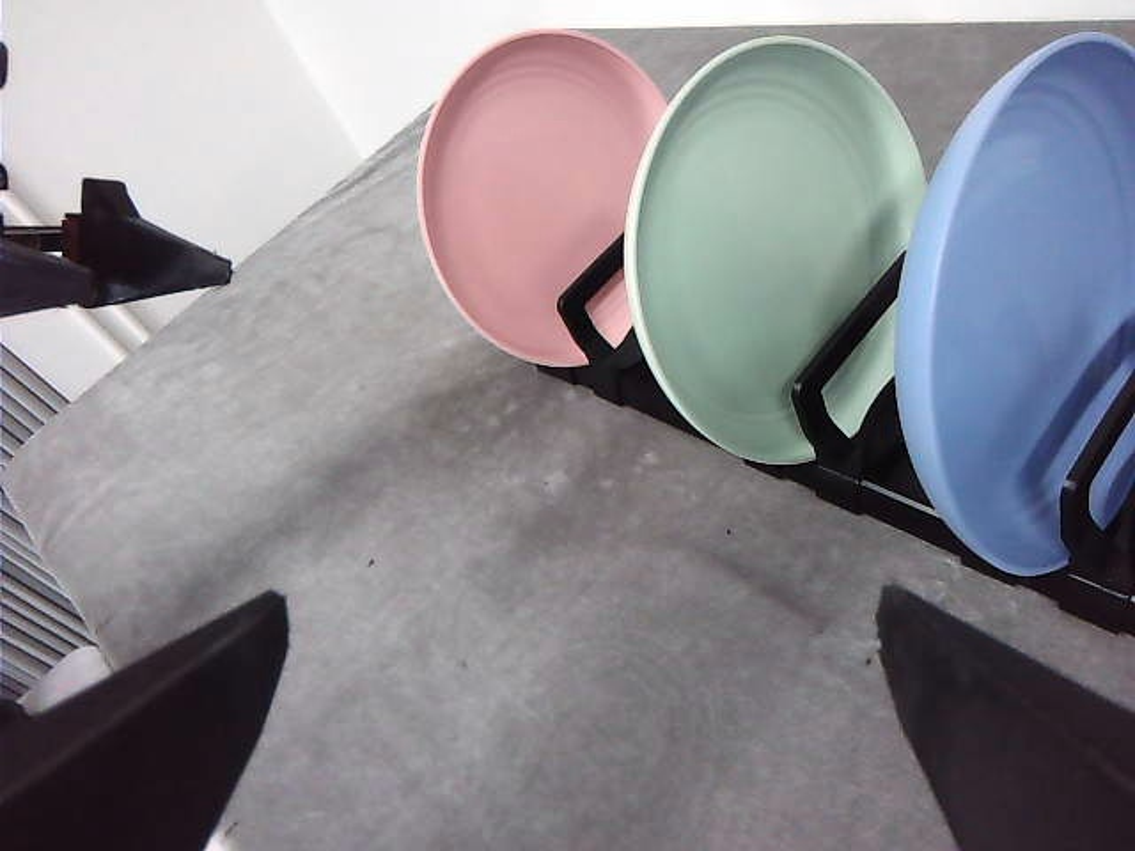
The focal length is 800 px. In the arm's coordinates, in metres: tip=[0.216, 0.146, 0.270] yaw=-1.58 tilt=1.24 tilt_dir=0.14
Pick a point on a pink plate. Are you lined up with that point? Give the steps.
Pink plate: at (532, 178)
Where the gripper would land if it went straight down: below the image
Gap right in the image ~ -0.076 m
Gap up in the image ~ 0.413 m
Image right, in the arm's axes = (cos(yaw), sin(yaw)) = (cos(-1.58), sin(-1.58)) = (-0.009, -1.000)
Image up, in the arm's axes = (-sin(yaw), cos(yaw)) = (1.000, -0.009)
Move = gap right * image right + gap up * image up = -0.076 * (-0.009, -1.000) + 0.413 * (1.000, -0.009) = (0.414, 0.072) m
Goal = tip + move = (0.216, 0.146) + (0.414, 0.072) = (0.630, 0.218) m
Distance to move = sqrt(0.414**2 + 0.072**2) = 0.420 m
Lined up (within 0.02 m)? 0.420 >= 0.02, so no
